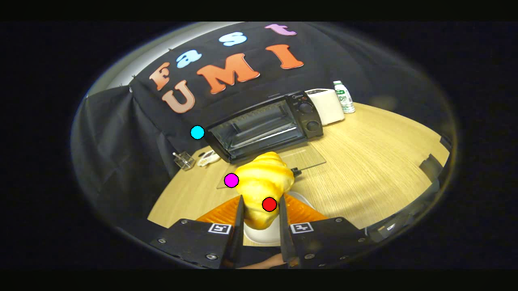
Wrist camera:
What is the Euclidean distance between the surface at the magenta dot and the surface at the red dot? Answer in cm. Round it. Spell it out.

Twenty-eight centimetres.

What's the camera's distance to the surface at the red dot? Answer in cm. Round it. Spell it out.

Twelve centimetres.

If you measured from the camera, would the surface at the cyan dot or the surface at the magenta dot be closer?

The surface at the magenta dot.

